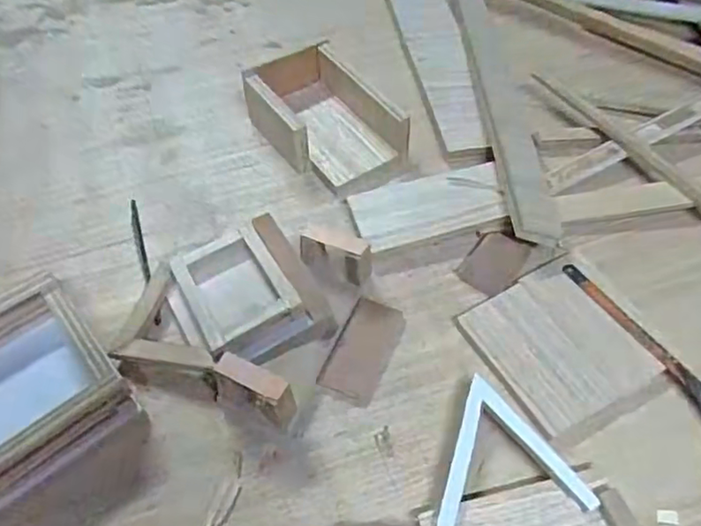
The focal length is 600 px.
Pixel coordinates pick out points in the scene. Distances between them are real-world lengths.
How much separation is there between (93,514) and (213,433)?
97mm

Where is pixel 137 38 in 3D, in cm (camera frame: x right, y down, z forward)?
(-28.2, -29.7, 78.9)

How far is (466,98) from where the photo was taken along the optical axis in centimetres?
66.1

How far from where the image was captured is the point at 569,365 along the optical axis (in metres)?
0.485

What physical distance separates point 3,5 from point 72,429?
0.674 meters

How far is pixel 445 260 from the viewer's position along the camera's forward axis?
556 millimetres

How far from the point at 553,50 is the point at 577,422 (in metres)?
0.486

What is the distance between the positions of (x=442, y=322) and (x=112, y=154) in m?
0.396

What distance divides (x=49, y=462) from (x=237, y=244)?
0.226 m

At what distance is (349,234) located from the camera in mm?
569

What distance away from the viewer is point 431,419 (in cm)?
47.0

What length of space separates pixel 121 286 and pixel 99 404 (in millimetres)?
135

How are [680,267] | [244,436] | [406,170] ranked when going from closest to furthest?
[244,436]
[680,267]
[406,170]

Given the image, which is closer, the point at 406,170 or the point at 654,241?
the point at 654,241

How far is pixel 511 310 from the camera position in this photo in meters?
0.514

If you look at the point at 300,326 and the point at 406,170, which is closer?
the point at 300,326

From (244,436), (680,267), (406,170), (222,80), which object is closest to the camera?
(244,436)

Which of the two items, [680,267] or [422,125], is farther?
[422,125]

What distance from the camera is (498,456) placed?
0.450 m

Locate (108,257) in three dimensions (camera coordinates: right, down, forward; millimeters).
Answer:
(-225, -5, 554)

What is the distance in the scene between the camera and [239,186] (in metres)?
0.625

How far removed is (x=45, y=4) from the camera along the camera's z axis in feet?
2.697

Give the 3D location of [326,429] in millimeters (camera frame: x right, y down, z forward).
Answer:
(-19, 130, 466)
